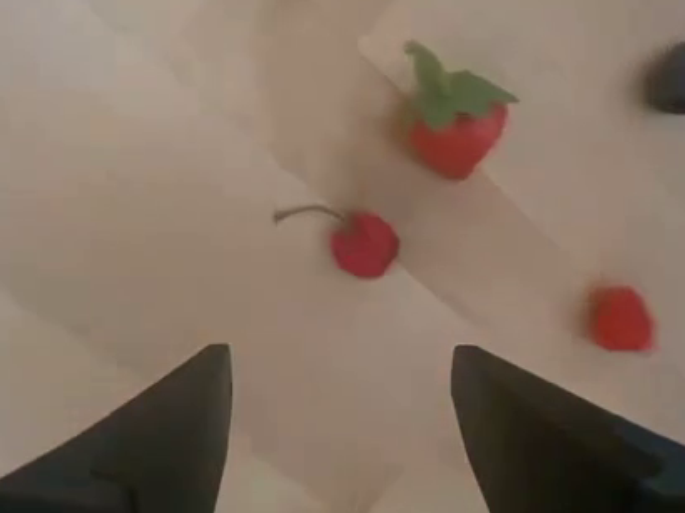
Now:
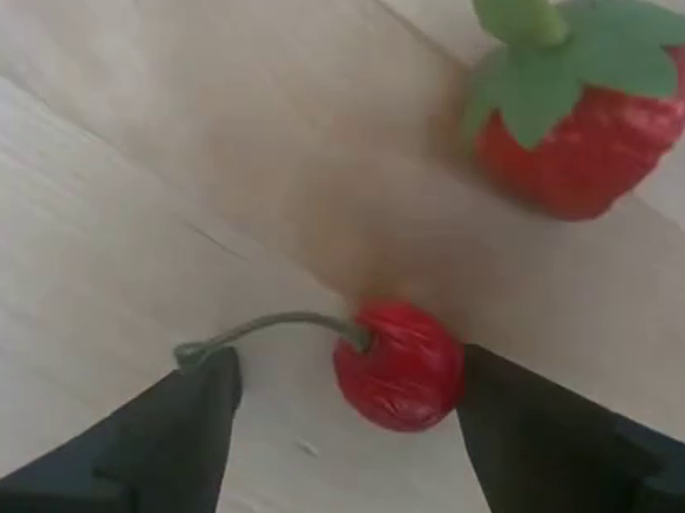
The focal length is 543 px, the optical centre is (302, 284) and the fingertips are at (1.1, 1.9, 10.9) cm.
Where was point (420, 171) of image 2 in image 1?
[380, 145]
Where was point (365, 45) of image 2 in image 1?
[360, 79]
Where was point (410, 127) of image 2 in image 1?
[377, 121]
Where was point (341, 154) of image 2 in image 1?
[341, 130]
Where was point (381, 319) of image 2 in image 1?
[357, 215]
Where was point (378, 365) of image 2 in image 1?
[353, 239]
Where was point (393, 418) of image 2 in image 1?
[358, 269]
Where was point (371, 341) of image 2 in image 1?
[350, 226]
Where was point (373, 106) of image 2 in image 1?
[360, 109]
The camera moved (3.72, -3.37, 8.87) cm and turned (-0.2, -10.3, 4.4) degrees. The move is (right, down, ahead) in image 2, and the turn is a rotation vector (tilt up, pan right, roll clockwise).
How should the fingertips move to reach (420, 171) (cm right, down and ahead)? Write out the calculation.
Match in image 1: (380, 145)
Lens distortion: small
Without the rotation = (380, 145) rotated by (0.2, 10.3, -4.4) degrees = (472, 127)
Shift in x = 472 − 420 = 52 px
Pixels from centre = 472 − 302 = 170 px
Depth = (focal length × move right − pixels from centre × move ahead) / shift = (543 × 3.72 − 170 × 8.87) / 52 = (2019.96 − 1507.9) / 52 = 512.06 / 52 = 9.8 cm
Right of the camera = (x − centre x) × depth / focal length = (420 − 302) × 9.8 / 543 = 2.1 cm
Down from the camera = (y − centre y) × depth / focal length = (171 − 284) × 9.8 / 543 = -2.0 cm
From the fingertips = (right, down, depth) − fingertips = (2.1, -2.0, 9.8) − (1.1, 1.9, 10.9) = (1.0, -3.9, -1.1) cm
Would the fingertips close on that exact spot? no
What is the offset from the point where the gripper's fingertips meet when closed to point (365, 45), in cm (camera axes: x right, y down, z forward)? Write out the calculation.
Match in image 1: (360, 79)
Lens distortion: small
Without the rotation = (360, 79) rotated by (0.2, 10.3, -4.4) degrees = (445, 62)
Shift in x = 445 − 365 = 80 px
Pixels from centre = 445 − 302 = 143 px
Depth = (focal length × move right − pixels from centre × move ahead) / shift = (543 × 3.72 − 143 × 8.87) / 80 = (2019.96 − 1268.41) / 80 = 751.55 / 80 = 9.4 cm
Right of the camera = (x − centre x) × depth / focal length = (365 − 302) × 9.4 / 543 = 1.1 cm
Down from the camera = (y − centre y) × depth / focal length = (45 − 284) × 9.4 / 543 = -4.1 cm
From the fingertips = (right, down, depth) − fingertips = (1.1, -4.1, 9.4) − (1.1, 1.9, 10.9) = (0.0, -6.0, -1.5) cm
Would the fingertips close on that exact spot? no
